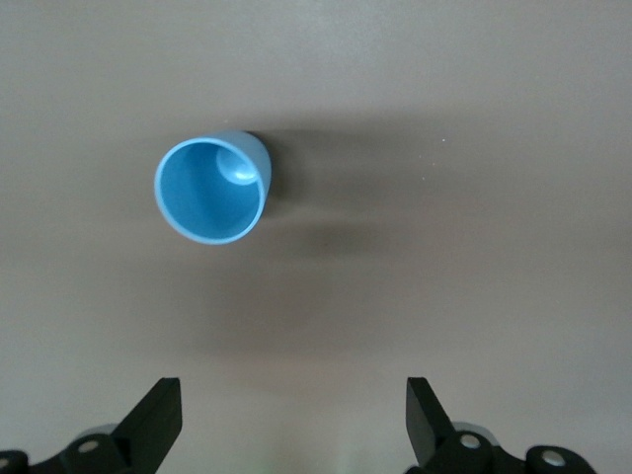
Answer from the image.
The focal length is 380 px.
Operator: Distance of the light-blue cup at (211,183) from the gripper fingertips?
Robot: about 23.8 centimeters
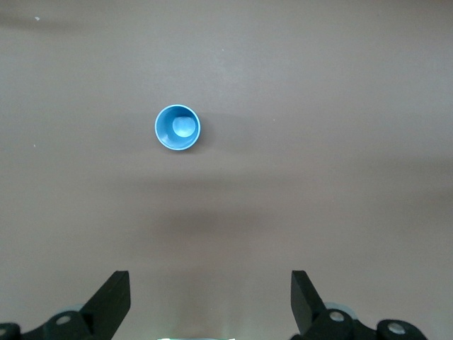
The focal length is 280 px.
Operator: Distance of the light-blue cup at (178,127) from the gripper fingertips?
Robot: about 44.6 centimeters
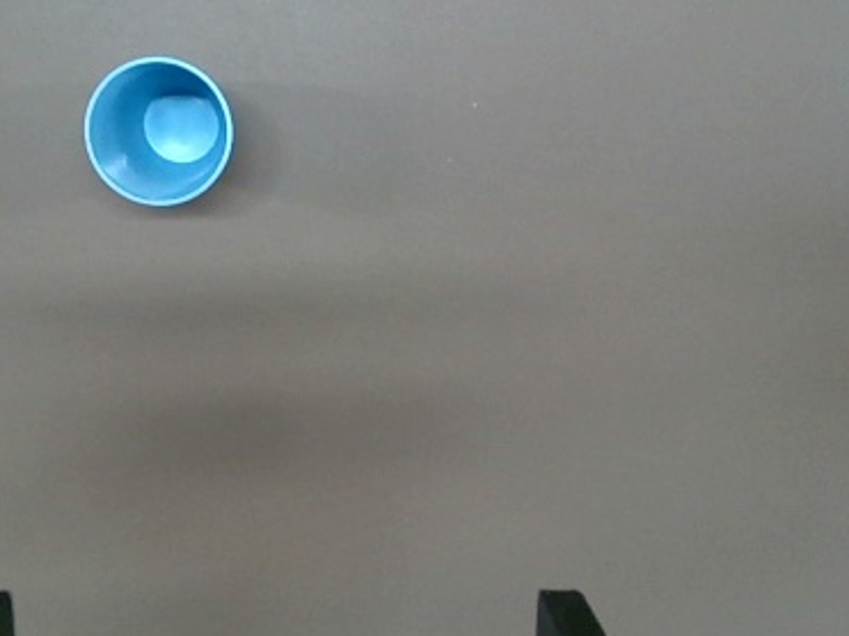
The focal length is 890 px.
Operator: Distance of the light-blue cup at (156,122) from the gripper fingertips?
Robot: about 44.4 centimeters
